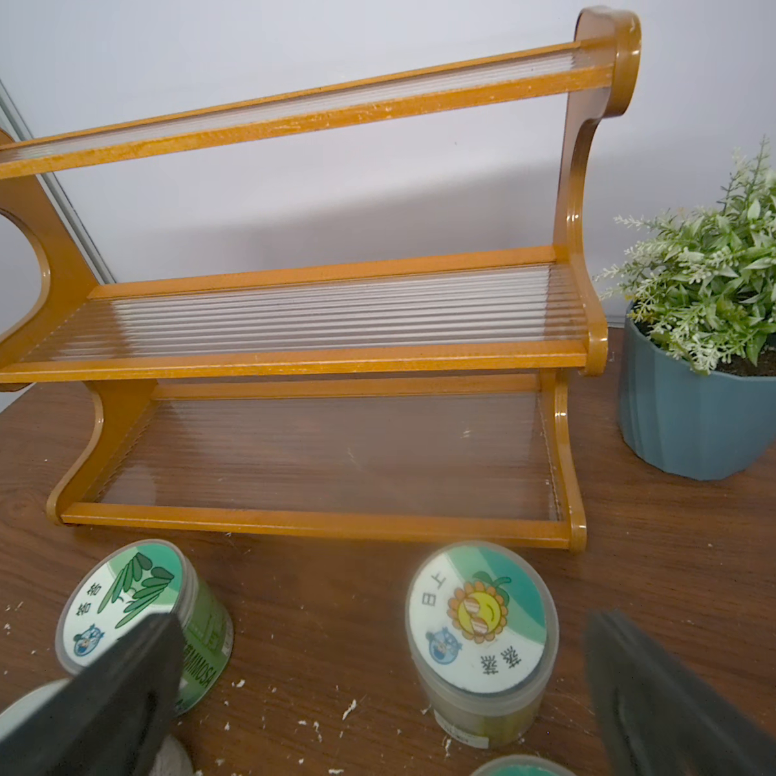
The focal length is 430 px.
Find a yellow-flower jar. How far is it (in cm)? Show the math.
Position in the image: (482, 632)
Edges: (415, 664), (557, 621)
Span in pixels = √((557 - 415)² + (664 - 621)²) = 148 px
True span ≈ 8.1 cm
Depth = focal length · true span / span in pixels = 430 · 8.1 / 148 = 23.5 cm
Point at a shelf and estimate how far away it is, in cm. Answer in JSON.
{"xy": [294, 366], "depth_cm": 31.0}
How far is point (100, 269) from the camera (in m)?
0.773
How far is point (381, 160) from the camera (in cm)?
52.1
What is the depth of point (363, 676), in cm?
31.6
